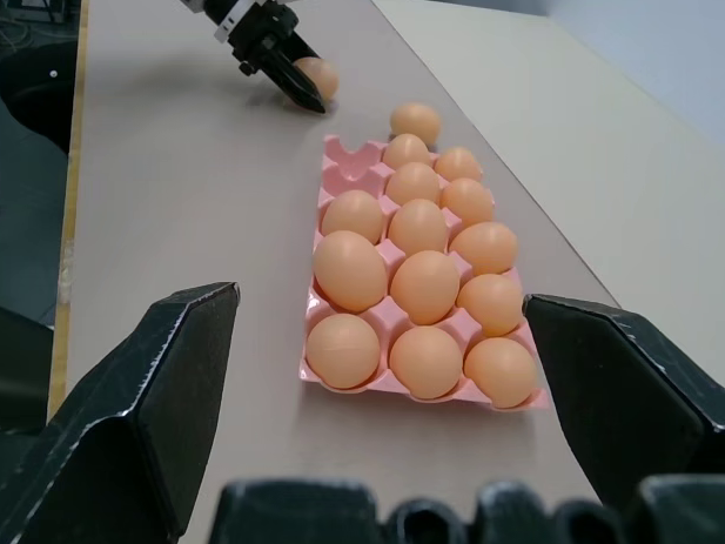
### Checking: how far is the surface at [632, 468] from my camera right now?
About 0.069 meters

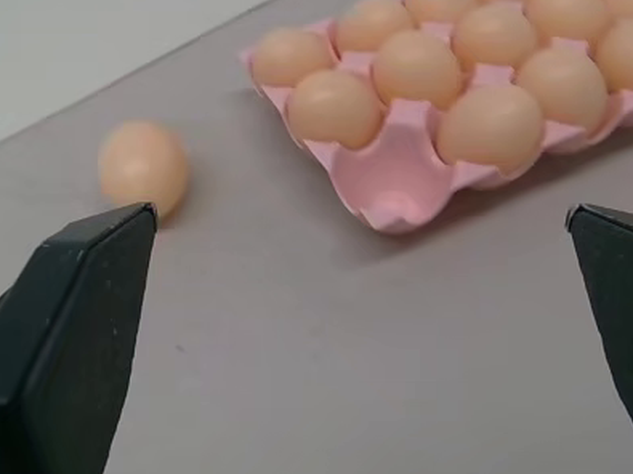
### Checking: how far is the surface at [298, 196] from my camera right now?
About 0.278 meters

